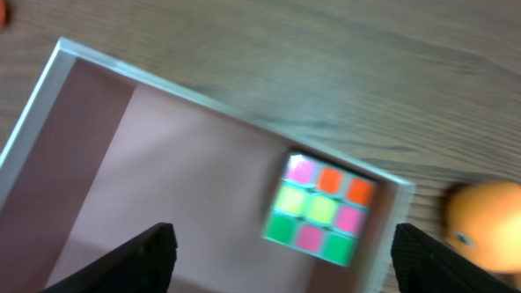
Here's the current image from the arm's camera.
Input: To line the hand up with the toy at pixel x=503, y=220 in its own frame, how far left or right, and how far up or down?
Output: Right 6.0 inches / down 2.4 inches.
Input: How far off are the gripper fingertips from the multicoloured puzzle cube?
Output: 3.4 inches.
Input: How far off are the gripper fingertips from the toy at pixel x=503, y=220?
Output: 7.2 inches.
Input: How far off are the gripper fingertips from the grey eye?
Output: 7.3 inches.
